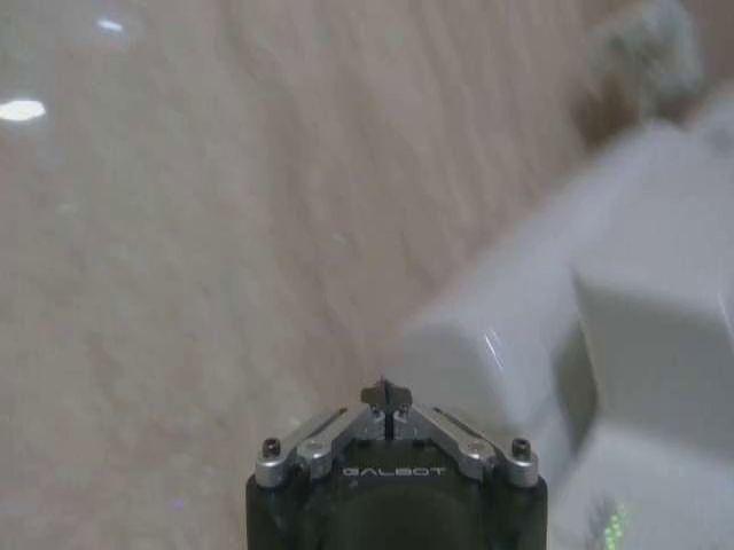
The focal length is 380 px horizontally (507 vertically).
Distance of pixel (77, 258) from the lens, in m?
Close to 0.246 metres.
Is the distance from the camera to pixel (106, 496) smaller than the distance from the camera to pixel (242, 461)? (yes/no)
yes
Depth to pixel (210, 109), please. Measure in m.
Roughly 0.308 metres.
